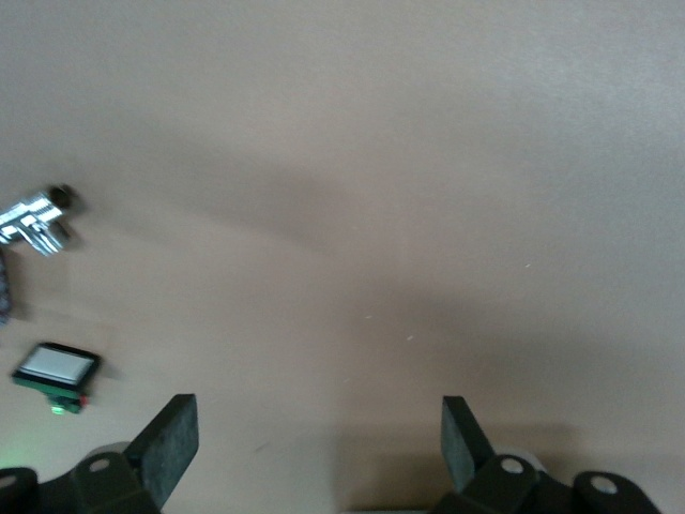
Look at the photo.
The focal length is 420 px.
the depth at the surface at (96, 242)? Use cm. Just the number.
28.1

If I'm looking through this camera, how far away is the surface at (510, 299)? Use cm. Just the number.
28.3

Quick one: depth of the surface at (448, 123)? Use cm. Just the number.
23.0

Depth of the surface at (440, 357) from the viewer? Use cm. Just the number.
31.0

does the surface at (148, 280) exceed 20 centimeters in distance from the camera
yes

